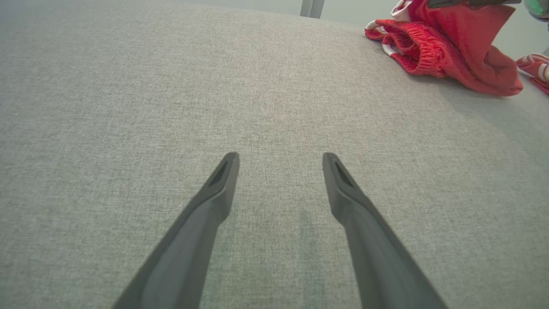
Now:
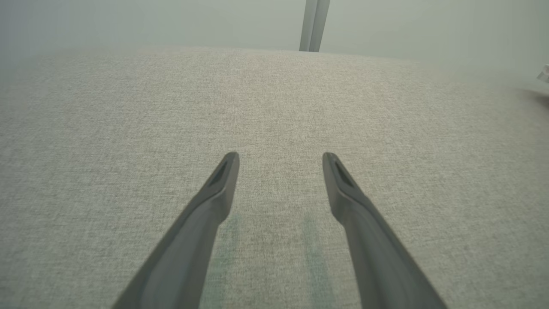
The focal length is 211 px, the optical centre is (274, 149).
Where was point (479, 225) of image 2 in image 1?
[428, 148]
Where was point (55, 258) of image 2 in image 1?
[83, 139]
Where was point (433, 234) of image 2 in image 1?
[388, 149]
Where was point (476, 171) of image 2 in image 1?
[435, 113]
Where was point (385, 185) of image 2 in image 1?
[355, 114]
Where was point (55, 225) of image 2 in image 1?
[82, 119]
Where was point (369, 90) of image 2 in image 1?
[355, 48]
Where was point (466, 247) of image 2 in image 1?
[414, 160]
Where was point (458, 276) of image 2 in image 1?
[404, 177]
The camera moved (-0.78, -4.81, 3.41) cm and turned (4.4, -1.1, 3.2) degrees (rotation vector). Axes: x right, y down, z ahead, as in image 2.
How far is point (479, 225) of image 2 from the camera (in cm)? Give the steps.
Match in image 1: (428, 148)
Lens distortion: too large to triangulate
Estimated depth: about 14.1 cm
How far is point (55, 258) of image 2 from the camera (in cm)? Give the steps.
Match in image 1: (83, 139)
Lens distortion: too large to triangulate
Estimated depth: about 10.6 cm
